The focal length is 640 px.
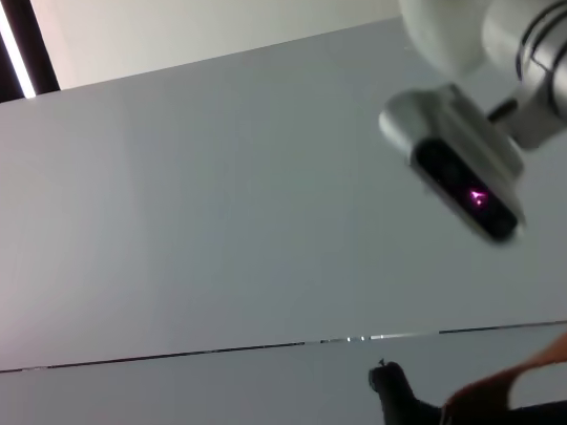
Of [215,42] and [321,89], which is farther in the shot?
[215,42]

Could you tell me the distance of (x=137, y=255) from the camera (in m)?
0.788

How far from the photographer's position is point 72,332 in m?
0.834

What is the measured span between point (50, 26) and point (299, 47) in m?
1.707

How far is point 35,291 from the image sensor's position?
2.717 ft

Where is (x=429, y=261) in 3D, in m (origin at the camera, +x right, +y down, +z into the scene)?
(0.164, 0.055, 0.724)

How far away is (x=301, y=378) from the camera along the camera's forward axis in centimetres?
71.3

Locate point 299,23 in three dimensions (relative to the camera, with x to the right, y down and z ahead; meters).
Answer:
(0.047, -0.549, 1.853)

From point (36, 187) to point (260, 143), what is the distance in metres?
0.292

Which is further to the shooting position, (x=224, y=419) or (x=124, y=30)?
(x=124, y=30)

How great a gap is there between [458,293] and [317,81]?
284mm

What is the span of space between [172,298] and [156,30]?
1.425 metres

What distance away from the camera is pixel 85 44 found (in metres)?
2.105

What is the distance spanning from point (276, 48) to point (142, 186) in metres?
0.229

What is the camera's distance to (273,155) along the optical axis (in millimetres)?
722

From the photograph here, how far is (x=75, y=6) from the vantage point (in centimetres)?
206.6

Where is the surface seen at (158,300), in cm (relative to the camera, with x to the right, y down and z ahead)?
(-15.7, 11.1, 80.0)

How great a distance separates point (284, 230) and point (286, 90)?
0.530 ft

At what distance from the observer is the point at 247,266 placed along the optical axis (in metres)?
0.765

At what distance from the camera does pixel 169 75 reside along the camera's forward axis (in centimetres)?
71.5
